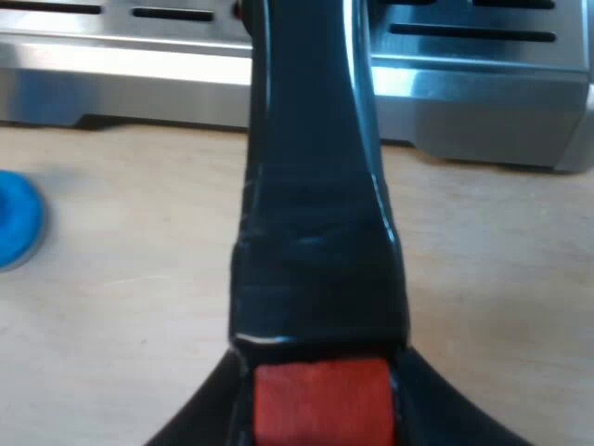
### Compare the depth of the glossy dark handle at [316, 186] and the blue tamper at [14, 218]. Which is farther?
blue tamper

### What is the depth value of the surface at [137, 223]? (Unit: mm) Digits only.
279

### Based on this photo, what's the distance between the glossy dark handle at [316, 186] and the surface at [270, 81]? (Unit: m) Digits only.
0.020

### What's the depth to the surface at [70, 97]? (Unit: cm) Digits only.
25.5

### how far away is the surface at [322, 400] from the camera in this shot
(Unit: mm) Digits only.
78

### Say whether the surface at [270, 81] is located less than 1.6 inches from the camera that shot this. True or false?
False

